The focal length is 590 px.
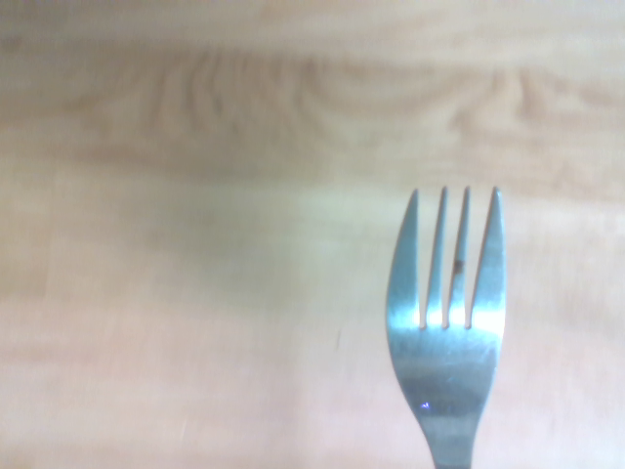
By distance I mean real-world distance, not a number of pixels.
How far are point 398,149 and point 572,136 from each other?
64mm

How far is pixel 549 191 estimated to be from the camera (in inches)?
8.61

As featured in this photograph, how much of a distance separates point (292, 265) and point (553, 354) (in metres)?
0.100

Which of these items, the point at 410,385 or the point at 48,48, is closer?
the point at 410,385

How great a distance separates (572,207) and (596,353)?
54 millimetres

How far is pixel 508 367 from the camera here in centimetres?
21.6

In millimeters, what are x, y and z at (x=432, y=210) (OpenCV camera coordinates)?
(43, -7, 217)

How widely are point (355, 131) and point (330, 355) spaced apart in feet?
0.269

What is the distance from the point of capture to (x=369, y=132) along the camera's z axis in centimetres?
21.7

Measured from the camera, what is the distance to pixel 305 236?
0.216 metres

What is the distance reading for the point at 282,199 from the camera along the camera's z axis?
21.6cm

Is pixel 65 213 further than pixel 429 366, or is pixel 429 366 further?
pixel 65 213

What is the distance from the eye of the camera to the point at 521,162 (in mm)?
219

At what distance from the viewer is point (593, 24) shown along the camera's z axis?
8.71 inches

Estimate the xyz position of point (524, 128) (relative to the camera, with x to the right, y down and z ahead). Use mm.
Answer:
(78, -37, 219)

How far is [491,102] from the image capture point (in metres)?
0.219

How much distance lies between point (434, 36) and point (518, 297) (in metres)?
0.101

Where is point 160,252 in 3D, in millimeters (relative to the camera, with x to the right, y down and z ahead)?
(-55, 8, 214)

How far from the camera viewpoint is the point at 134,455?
21.2cm

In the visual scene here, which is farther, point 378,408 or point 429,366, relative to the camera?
point 378,408

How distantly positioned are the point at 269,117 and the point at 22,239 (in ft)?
0.321
